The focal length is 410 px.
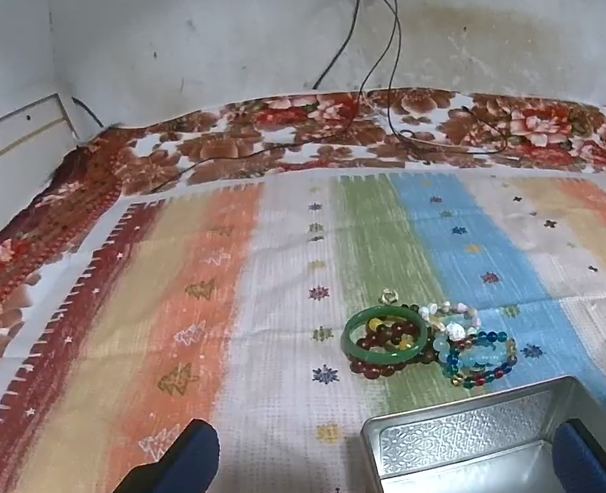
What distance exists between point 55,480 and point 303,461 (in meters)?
0.207

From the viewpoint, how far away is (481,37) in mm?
980

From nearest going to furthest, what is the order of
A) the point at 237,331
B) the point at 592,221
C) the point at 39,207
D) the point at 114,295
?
the point at 237,331, the point at 114,295, the point at 592,221, the point at 39,207

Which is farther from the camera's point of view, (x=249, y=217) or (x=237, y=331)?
(x=249, y=217)

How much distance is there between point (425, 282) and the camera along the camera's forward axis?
429 millimetres

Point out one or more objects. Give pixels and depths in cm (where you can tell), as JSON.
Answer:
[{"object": "dark red bead bracelet", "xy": [372, 368]}, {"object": "pale bead bracelet", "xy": [449, 314]}, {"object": "open metal tin", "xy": [465, 485], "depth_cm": 21.8}, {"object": "blue bead bracelet", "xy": [482, 361]}, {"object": "green bangle", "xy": [382, 334]}]

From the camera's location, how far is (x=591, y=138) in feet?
2.831

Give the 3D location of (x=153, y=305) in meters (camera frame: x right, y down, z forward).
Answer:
(-0.173, 0.061, 0.447)

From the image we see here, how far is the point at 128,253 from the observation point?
56.9cm

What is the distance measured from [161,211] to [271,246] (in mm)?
271

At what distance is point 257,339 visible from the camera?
1.231ft

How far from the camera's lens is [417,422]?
0.684 ft

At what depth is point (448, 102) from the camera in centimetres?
98.5

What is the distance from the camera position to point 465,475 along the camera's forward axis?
0.224m

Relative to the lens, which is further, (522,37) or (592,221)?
(522,37)

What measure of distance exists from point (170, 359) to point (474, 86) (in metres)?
1.079

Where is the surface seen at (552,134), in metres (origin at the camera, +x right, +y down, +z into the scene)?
(0.601, -0.305, 0.870)

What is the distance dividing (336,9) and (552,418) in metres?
1.087
